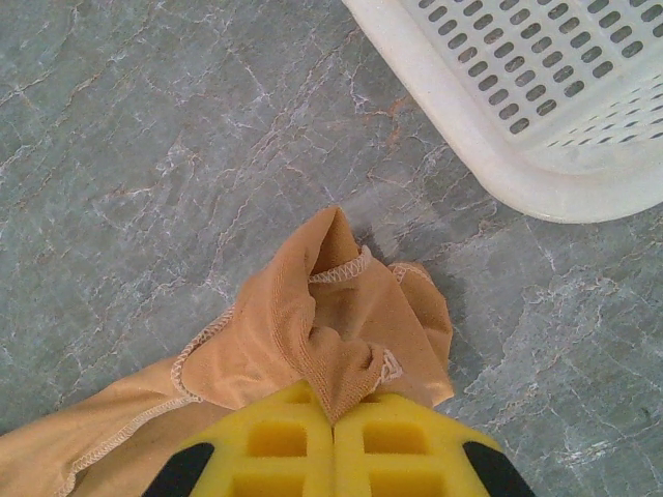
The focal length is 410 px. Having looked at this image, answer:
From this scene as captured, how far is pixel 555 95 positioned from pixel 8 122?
35.7cm

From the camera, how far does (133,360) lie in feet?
0.875

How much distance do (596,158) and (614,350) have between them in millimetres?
124

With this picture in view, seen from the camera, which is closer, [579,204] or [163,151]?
[579,204]

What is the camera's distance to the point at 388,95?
0.231 metres

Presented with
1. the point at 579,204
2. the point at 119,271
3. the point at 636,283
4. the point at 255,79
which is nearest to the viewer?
the point at 579,204

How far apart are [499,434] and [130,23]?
34.1 cm

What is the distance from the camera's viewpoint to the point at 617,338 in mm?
208

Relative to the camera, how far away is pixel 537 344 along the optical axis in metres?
0.216

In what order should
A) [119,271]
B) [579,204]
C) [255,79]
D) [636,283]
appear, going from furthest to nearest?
[119,271] > [255,79] > [636,283] > [579,204]

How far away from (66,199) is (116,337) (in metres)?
0.101

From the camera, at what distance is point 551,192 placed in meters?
0.116

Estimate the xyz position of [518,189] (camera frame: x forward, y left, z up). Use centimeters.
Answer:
(11.8, -5.3, 1.6)

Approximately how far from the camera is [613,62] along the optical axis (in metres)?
0.202

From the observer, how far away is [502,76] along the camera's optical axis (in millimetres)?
213

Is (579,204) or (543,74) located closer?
(579,204)

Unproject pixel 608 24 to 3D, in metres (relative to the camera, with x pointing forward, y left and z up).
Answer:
(0.203, -0.138, 0.112)

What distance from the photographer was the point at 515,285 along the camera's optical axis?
0.218 meters

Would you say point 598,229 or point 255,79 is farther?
point 255,79

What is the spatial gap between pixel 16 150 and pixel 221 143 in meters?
0.160

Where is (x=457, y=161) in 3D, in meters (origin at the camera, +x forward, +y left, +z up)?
(0.224, -0.067, 0.047)

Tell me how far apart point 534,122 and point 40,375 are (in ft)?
1.166

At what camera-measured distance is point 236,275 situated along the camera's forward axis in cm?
25.1
